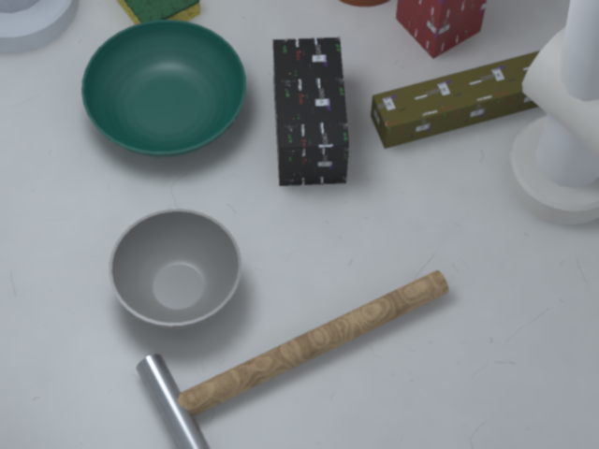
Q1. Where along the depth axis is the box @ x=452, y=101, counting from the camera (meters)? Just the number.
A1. 1.44

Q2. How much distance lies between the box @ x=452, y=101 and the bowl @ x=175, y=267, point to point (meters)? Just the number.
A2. 0.33

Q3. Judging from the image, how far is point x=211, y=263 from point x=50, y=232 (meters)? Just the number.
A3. 0.17

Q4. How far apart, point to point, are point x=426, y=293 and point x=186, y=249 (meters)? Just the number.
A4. 0.24

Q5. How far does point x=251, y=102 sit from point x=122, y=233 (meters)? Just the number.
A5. 0.20

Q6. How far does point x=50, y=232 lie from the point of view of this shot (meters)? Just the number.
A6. 1.40

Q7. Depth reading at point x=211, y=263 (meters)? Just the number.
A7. 1.37

